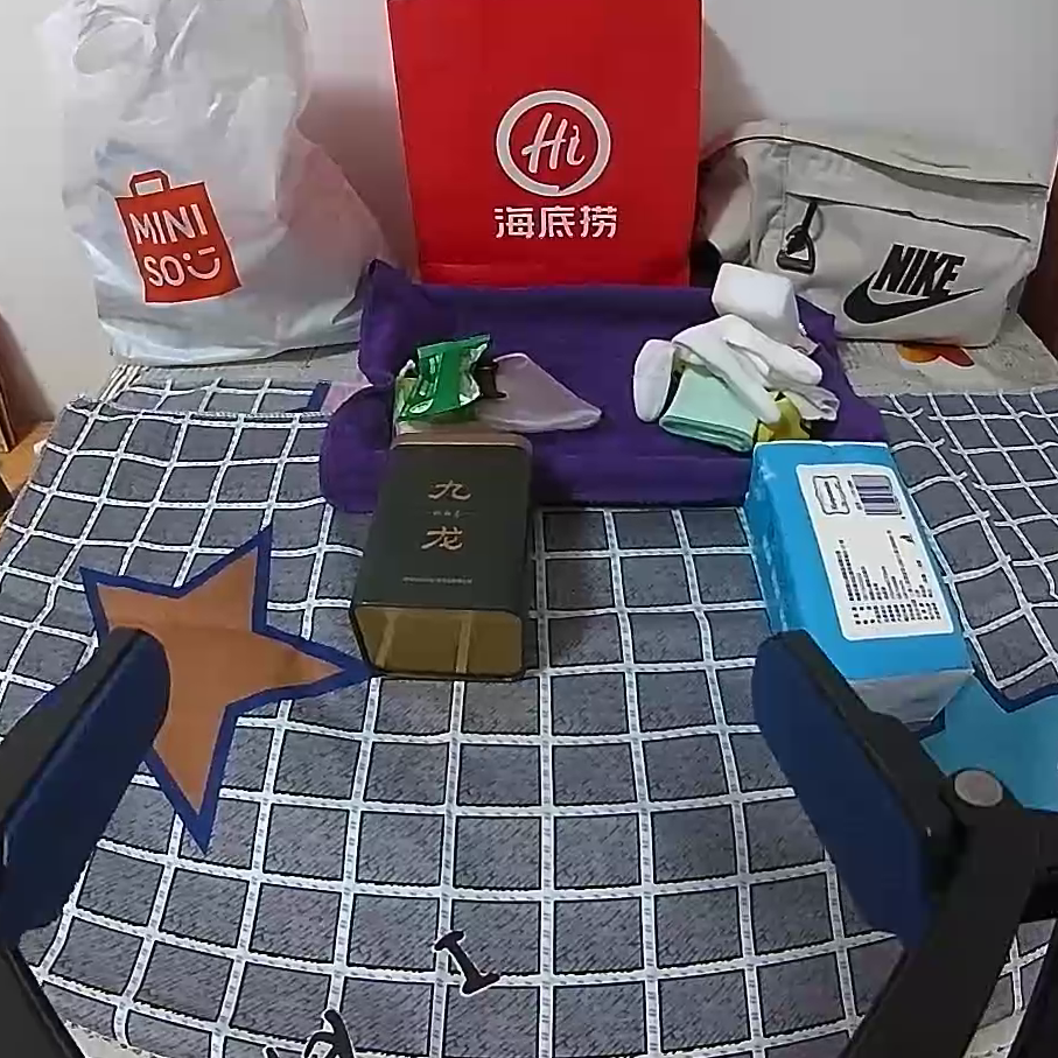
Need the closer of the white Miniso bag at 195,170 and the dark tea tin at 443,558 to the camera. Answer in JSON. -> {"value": "dark tea tin"}
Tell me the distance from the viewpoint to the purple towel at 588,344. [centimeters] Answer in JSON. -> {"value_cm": 56}
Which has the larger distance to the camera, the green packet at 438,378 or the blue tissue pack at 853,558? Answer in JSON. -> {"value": "green packet"}
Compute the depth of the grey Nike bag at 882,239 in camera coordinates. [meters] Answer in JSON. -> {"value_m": 0.50}
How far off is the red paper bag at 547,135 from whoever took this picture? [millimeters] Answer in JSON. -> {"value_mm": 496}
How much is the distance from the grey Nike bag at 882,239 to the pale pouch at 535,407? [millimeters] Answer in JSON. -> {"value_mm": 330}
